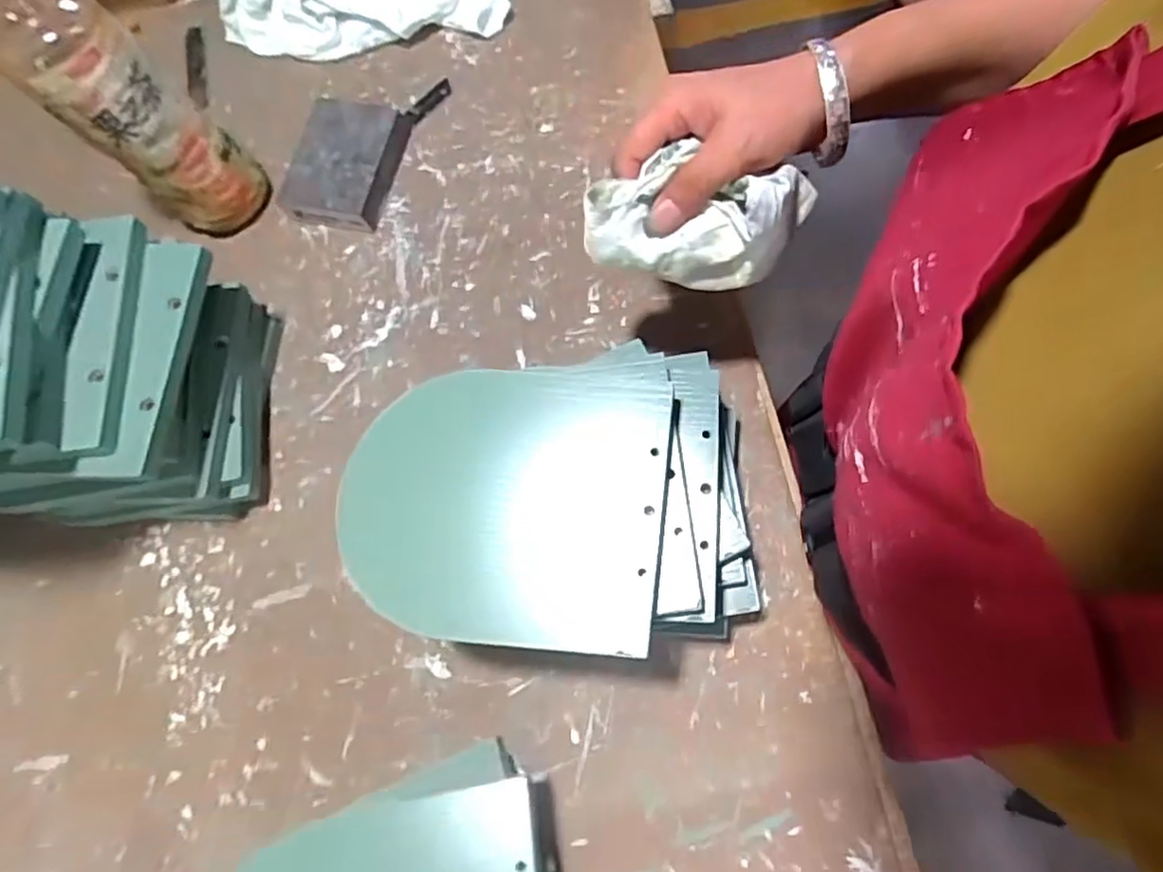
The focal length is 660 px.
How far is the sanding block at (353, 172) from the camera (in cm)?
51.8
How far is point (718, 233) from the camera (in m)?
0.324
